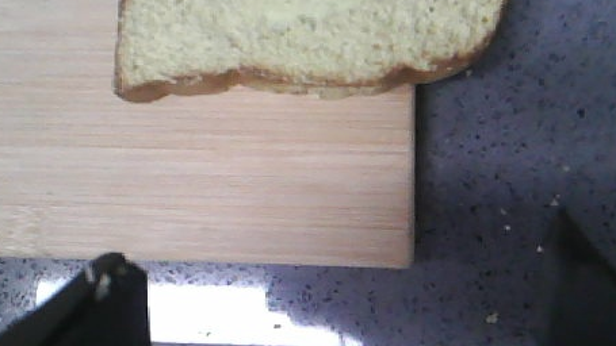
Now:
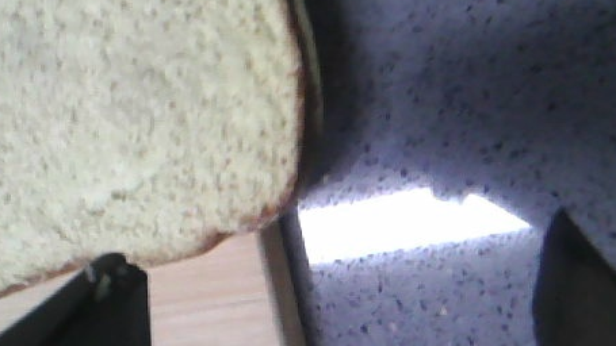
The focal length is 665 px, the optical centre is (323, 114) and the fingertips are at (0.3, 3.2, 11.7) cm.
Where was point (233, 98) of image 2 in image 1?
out of view
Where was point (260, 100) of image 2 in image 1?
out of view
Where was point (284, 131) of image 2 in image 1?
out of view
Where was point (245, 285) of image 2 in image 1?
[388, 138]
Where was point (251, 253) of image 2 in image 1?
[402, 110]
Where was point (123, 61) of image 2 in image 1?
out of view
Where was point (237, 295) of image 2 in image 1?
[376, 145]
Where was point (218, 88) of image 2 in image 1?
out of view
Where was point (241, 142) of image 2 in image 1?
out of view
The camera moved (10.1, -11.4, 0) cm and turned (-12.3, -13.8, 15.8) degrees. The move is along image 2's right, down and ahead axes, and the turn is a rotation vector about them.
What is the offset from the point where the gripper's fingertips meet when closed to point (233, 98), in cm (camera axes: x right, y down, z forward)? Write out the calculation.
Same point in image 1: out of view, so can't triangulate
Estimated depth ≈ 20.2 cm
Right of the camera = (x - centre x) * depth / focal length = (233 - 323) * 20.2 / 665 = -2.7 cm
Down from the camera = (y - centre y) * depth / focal length = (98 - 114) * 20.2 / 665 = -0.5 cm
Offset = (right, down, depth) - fingertips = (-2.7, -0.5, 20.2) - (0.3, 3.2, 11.7) = (-3.0, -3.7, 8.5) cm
Between the fingers? no
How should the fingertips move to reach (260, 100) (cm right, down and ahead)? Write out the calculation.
Same point in image 1: out of view, so can't triangulate
Estimated depth ≈ 19.9 cm
Right of the camera = (x - centre x) * depth / focal length = (260 - 323) * 19.9 / 665 = -1.9 cm
Down from the camera = (y - centre y) * depth / focal length = (100 - 114) * 19.9 / 665 = -0.4 cm
Offset = (right, down, depth) - fingertips = (-1.9, -0.4, 19.9) - (0.3, 3.2, 11.7) = (-2.2, -3.6, 8.2) cm
Between the fingers? no
